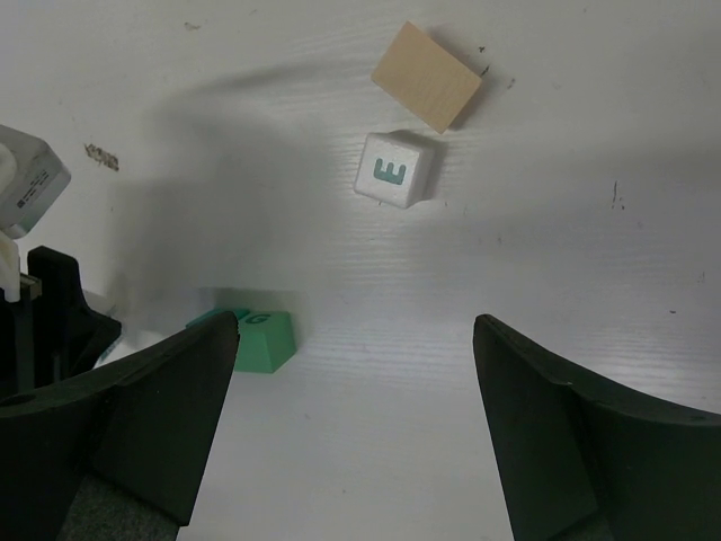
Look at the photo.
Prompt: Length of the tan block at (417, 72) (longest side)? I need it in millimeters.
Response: 43 millimeters.

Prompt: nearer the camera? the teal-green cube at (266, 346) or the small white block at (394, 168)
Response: The small white block.

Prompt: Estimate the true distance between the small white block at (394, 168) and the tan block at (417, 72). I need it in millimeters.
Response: 44 millimeters.

